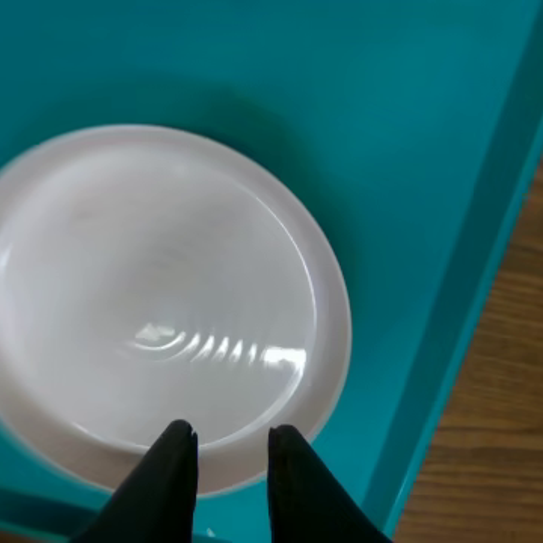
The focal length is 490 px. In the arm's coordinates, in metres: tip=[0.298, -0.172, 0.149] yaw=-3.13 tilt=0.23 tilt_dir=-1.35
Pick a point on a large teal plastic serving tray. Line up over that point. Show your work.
Large teal plastic serving tray: pixel (385, 97)
Spot straight below the gripper: (247, 274)
Gap right in the image ≈ 0.060 m
Gap up in the image ≈ 0.081 m
Image right, in the arm's axes = (cos(yaw), sin(yaw)) = (cos(-3.13), sin(-3.13)) = (-1.000, -0.012)
Image up, in the arm's axes = (-sin(yaw), cos(yaw)) = (0.012, -1.000)
Move = gap right × image right + gap up × image up = 0.060 × (-1.000, -0.012) + 0.081 × (0.012, -1.000) = (-0.059, -0.082) m
Target = tip + move = (0.298, -0.172) + (-0.059, -0.082) = (0.239, -0.254) m
Distance to move = √((-0.059)² + (-0.082)²) = 0.101 m
Lined up already (within 0.02 m)? 0.101 ≥ 0.02, so no
